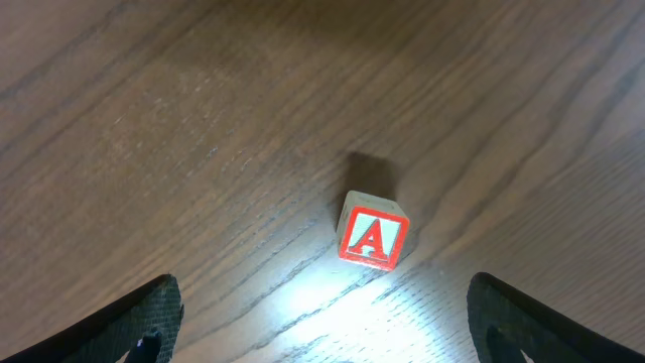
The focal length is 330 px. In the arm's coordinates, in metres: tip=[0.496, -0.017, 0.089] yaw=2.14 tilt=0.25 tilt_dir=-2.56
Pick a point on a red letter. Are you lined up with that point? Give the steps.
Red letter: at (370, 240)
Going straight down, the gripper lands at: (320, 208)
Error right in the image ≈ 0.025 m
Error up in the image ≈ -0.008 m
Image right, in the arm's axes = (cos(yaw), sin(yaw)) = (cos(2.14), sin(2.14)) = (-0.539, 0.842)
Image up, in the arm's axes = (-sin(yaw), cos(yaw)) = (-0.842, -0.539)
Move = error right × image right + error up × image up = 0.025 × (-0.539, 0.842) + (-0.008) × (-0.842, -0.539) = (-0.007, 0.025) m
Goal = tip + move = (0.496, -0.017) + (-0.007, 0.025) = (0.489, 0.008) m
Length of the move = √((-0.007)² + 0.025²) = 0.026 m
Lined up (within 0.02 m)? 0.026 ≥ 0.02, so no
